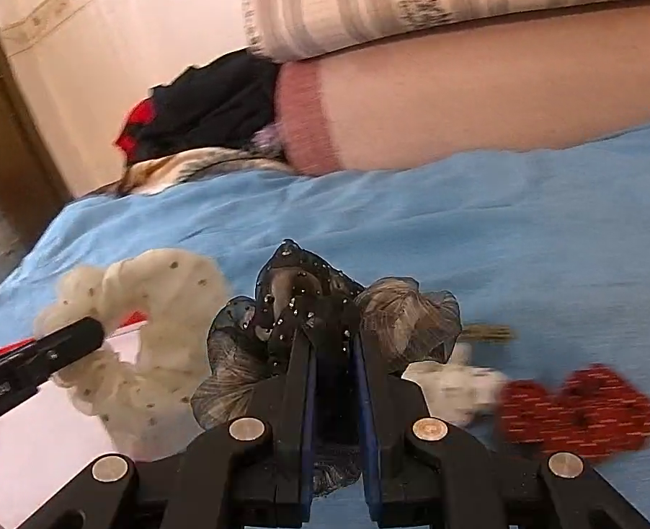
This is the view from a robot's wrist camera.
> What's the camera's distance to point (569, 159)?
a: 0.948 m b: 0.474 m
b
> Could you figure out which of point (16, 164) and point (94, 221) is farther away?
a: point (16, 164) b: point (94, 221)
a
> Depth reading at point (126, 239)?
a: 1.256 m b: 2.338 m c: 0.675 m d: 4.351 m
c
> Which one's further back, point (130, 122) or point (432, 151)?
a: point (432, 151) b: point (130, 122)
b
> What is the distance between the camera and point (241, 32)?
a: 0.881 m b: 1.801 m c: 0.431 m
a
